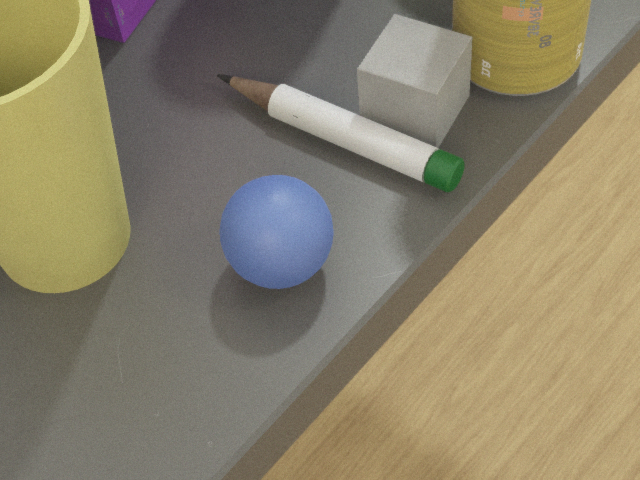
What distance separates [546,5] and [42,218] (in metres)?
0.193

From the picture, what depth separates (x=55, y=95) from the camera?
12.63 inches

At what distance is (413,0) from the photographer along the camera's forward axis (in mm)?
479

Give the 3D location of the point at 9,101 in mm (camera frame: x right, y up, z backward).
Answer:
(-88, 39, -310)

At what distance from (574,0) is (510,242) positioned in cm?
80.0

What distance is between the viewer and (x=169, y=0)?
491 mm

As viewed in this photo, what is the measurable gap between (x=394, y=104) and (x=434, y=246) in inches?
2.26

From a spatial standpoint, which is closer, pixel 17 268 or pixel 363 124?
pixel 17 268

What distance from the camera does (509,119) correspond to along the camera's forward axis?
0.434 m

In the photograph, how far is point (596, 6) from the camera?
0.468 metres

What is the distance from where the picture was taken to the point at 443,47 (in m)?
0.414

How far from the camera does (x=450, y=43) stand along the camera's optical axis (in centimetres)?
41.5

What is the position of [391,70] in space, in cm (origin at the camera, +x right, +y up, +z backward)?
(2.7, 6.3, -40.9)

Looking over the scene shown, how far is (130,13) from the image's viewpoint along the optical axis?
47.3 centimetres

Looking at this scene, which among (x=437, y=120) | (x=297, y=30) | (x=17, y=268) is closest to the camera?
(x=17, y=268)

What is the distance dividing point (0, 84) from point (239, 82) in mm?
99
